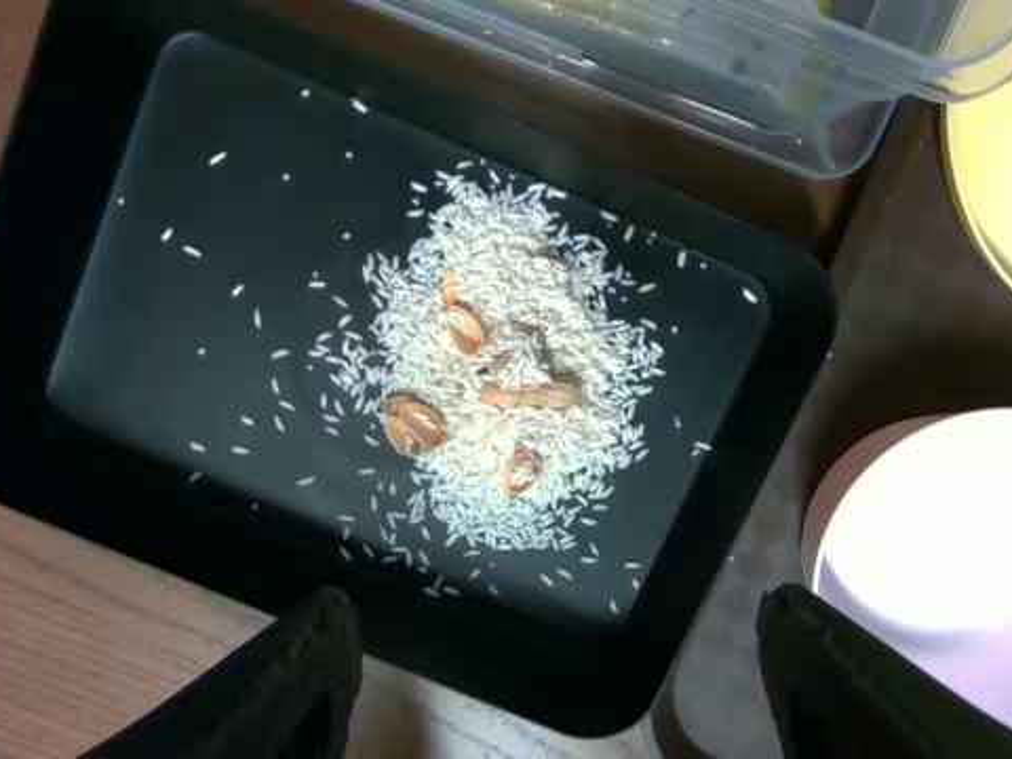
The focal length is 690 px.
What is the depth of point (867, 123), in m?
0.245
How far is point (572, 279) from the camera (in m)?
0.258
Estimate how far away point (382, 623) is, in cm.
25.7
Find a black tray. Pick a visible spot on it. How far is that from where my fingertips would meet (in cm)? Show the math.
Where the fingertips would meet: at (546, 623), depth ≈ 9.5 cm
Black tray: at (53, 450), depth ≈ 26.8 cm
Ahead = object depth - fingertip depth = 26.8 - 9.5 = 17.3 cm
Right of the fingertips ≈ -19.7 cm
Down from the fingertips ≈ -0.6 cm
Total distance = sqrt(ahead^2 + right^2 + down^2) = sqrt(17.3^2 + (-19.7)^2 + (-0.6)^2) = 26.2 cm
